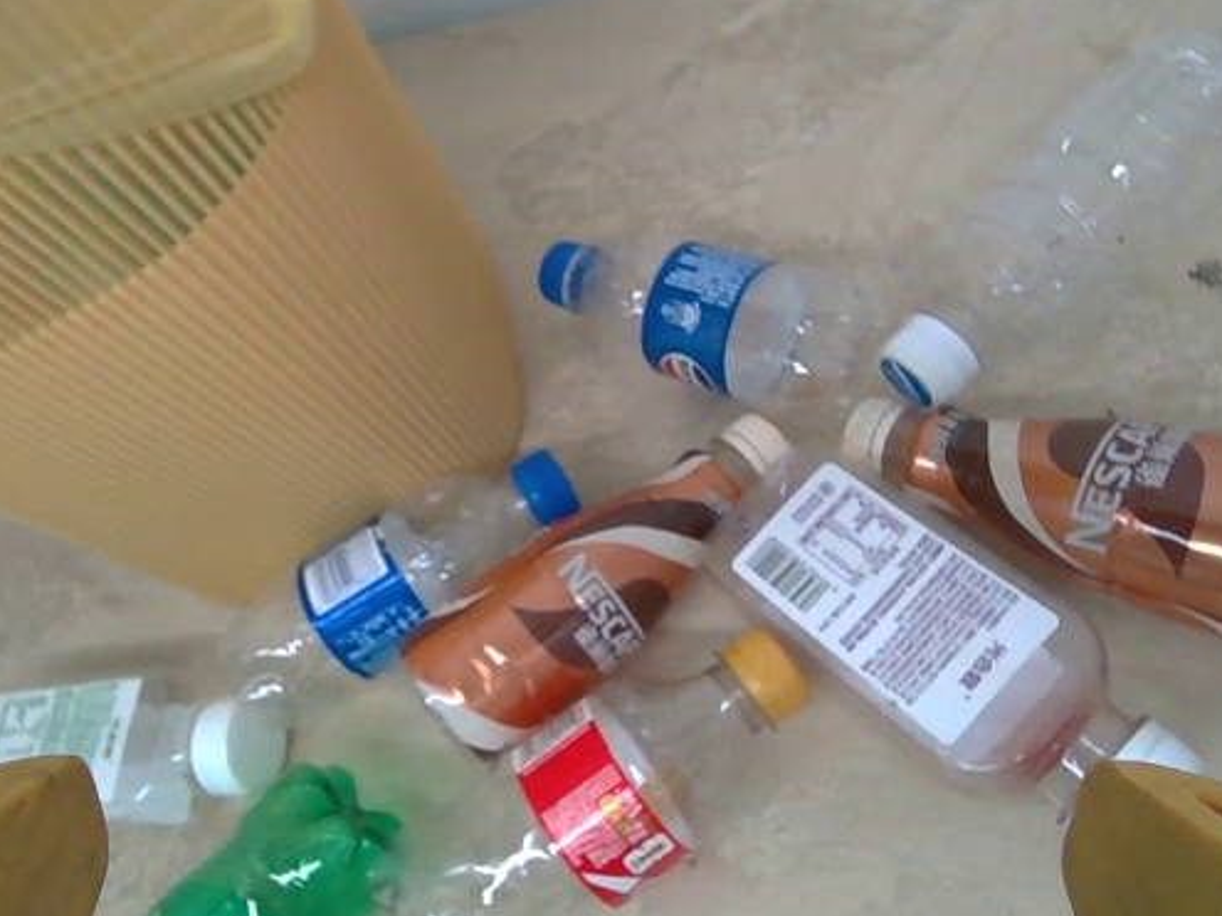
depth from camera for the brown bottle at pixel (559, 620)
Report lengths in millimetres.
~339 millimetres
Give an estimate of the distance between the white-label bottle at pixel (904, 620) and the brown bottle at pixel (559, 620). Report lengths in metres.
~0.115 metres
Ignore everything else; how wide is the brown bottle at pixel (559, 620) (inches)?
~1.9 inches
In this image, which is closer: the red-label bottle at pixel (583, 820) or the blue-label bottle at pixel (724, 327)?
The red-label bottle
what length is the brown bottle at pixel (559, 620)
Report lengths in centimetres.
~15.6 centimetres
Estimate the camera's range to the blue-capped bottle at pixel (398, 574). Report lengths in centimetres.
~37.5 centimetres
